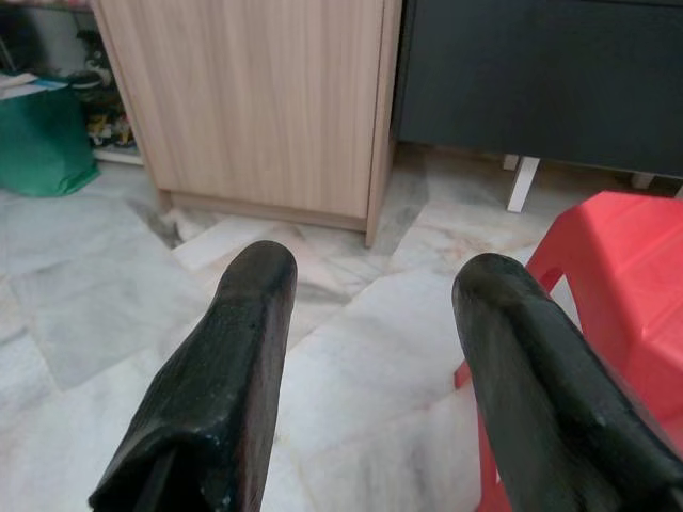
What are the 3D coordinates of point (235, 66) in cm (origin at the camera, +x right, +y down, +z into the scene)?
(-21.6, -37.1, 84.0)

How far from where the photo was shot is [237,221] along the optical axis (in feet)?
3.693

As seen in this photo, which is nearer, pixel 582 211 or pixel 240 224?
pixel 582 211

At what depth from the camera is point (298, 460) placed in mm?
695

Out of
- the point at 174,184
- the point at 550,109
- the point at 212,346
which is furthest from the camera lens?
the point at 174,184

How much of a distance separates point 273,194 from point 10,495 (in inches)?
27.97

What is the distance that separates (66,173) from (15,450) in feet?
2.503

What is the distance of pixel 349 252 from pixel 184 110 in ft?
1.597

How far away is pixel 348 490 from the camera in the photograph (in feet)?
2.185

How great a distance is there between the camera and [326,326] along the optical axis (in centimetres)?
89.2

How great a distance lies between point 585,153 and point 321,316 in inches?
27.39

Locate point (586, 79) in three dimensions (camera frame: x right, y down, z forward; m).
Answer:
(0.491, -0.362, 0.879)

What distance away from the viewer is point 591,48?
33.23 inches

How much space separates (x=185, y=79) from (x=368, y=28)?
392 mm

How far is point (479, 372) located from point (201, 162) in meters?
1.014

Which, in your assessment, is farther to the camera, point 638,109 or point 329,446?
point 638,109

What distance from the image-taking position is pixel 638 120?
90.9 cm

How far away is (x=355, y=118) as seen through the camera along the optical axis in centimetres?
86.3

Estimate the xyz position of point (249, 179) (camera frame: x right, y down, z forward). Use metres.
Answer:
(-0.226, -0.179, 1.012)

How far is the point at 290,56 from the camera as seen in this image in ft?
2.641

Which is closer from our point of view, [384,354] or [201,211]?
[384,354]

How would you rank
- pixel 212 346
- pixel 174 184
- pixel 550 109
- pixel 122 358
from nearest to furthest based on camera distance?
pixel 212 346 < pixel 122 358 < pixel 550 109 < pixel 174 184

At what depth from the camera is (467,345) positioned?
101mm
